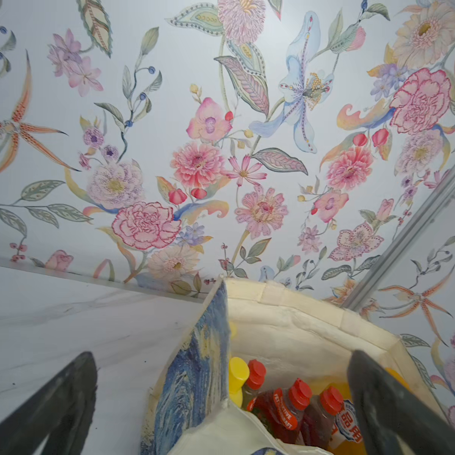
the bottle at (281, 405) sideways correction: right: 8cm
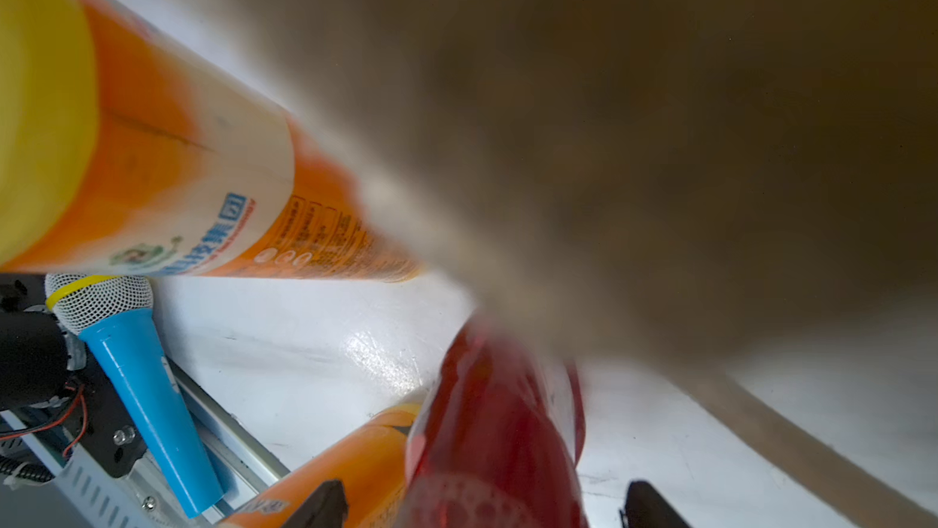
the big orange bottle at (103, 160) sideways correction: left: 6cm
